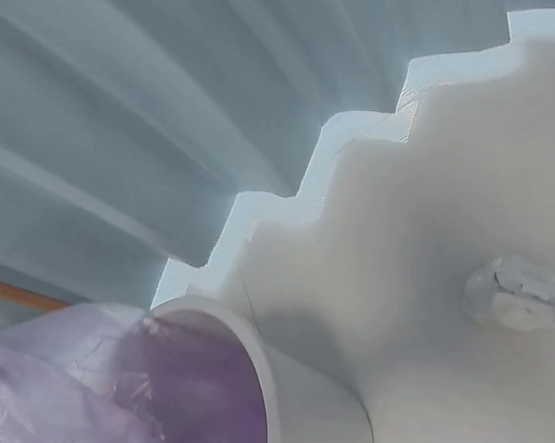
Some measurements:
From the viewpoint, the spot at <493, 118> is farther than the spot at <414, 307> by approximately seven centimetres.
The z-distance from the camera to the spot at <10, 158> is thirty-eight centimetres.
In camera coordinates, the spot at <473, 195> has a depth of forty centimetres.
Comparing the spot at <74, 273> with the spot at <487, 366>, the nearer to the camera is the spot at <487, 366>.
